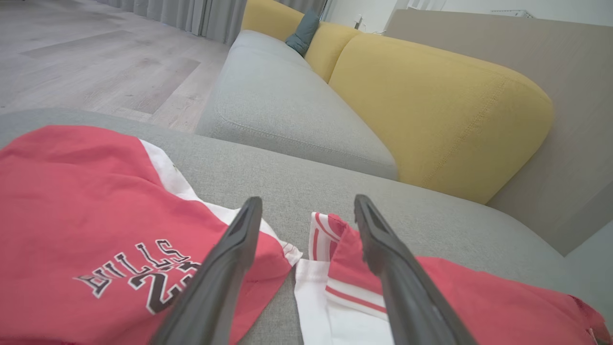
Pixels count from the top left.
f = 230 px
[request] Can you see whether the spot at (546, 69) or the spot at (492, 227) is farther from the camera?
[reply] It would be the spot at (546, 69).
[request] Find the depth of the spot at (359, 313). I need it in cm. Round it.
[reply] Its depth is about 18 cm.
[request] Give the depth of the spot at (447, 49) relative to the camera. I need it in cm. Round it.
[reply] The depth is 108 cm.
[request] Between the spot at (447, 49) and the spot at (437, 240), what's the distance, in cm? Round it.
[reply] Somewhere around 115 cm.
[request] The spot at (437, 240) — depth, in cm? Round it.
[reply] Approximately 32 cm.
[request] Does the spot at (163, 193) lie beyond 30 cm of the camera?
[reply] No.
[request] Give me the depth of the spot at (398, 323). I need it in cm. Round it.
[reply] It's 6 cm away.
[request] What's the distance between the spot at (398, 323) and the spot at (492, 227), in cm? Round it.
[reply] About 52 cm, straight-line.
